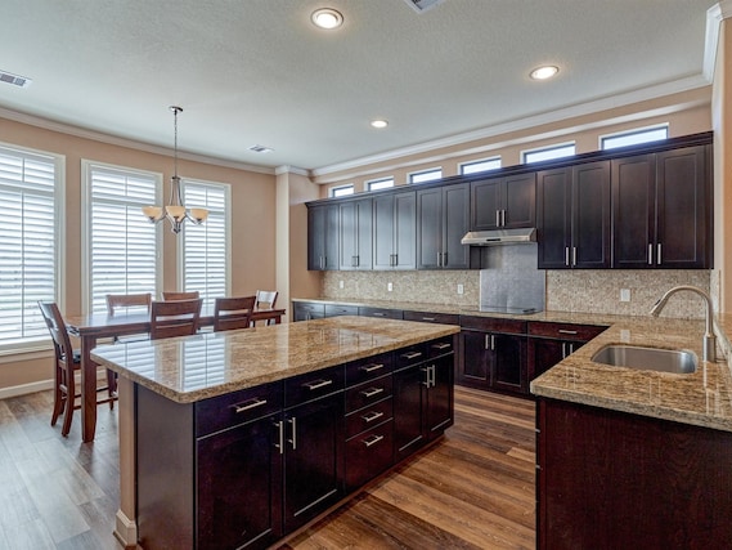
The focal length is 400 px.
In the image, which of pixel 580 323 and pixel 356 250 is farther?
pixel 356 250

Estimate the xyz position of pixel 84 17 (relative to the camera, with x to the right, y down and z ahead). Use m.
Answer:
(-1.83, -1.67, 2.62)

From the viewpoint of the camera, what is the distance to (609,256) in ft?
12.4

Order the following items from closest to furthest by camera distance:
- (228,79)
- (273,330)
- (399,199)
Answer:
1. (273,330)
2. (228,79)
3. (399,199)

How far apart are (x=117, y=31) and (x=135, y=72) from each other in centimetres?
61

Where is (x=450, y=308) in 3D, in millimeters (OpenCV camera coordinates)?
(1037, 409, 4889)

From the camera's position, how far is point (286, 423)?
6.21ft

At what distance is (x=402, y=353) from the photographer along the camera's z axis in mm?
2659

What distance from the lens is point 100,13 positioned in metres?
2.58

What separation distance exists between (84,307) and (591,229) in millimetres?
5592

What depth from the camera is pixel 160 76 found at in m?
3.42

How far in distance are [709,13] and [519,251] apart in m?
2.57

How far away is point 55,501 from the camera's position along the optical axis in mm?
2331

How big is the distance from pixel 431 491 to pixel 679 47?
11.8ft

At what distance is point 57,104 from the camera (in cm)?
401

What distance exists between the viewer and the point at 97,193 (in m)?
4.81

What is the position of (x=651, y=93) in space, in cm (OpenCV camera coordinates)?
(260, -165, 364)

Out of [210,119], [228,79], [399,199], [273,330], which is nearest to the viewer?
[273,330]

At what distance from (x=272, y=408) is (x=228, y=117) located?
11.8ft

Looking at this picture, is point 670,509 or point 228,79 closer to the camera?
point 670,509

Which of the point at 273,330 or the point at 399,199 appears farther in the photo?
the point at 399,199

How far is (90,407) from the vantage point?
10.4 ft

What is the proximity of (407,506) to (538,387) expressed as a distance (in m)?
1.22
